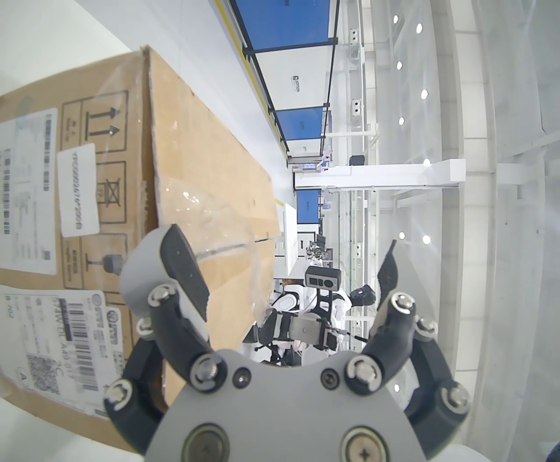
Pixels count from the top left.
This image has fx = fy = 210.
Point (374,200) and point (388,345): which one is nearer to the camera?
Point (388,345)
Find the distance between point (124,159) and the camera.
0.1 meters
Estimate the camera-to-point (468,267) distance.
3.9 meters
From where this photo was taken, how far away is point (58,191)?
0.1 meters
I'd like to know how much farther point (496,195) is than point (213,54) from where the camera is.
1.9 meters
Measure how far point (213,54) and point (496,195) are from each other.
5.1 meters
